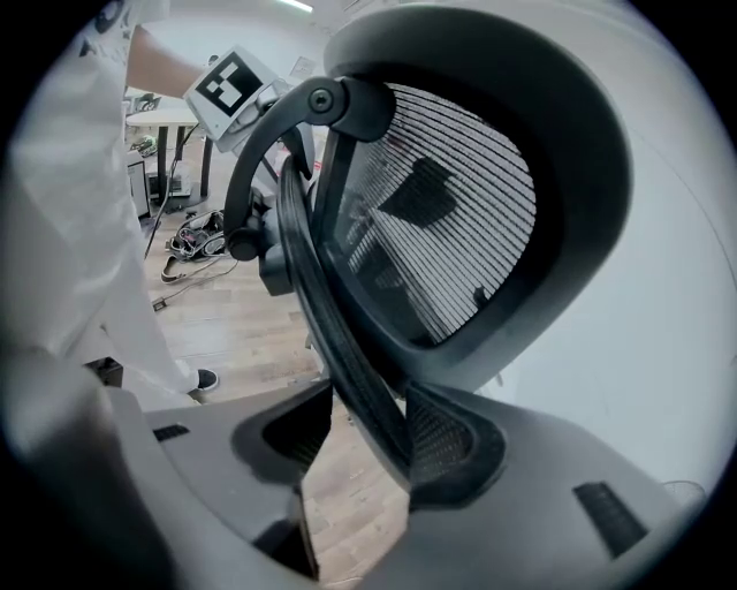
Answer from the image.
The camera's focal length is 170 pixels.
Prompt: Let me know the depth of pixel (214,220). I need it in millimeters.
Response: It's about 941 mm away.

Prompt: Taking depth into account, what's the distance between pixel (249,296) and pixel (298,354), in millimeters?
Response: It's about 456 mm.

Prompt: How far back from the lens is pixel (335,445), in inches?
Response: Its depth is about 30.6 in.

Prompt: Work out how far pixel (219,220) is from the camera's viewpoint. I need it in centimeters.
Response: The camera is 94.1 cm from pixel (219,220).

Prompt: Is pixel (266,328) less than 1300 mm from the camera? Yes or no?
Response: yes

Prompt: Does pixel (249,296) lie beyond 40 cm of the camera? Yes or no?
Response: yes

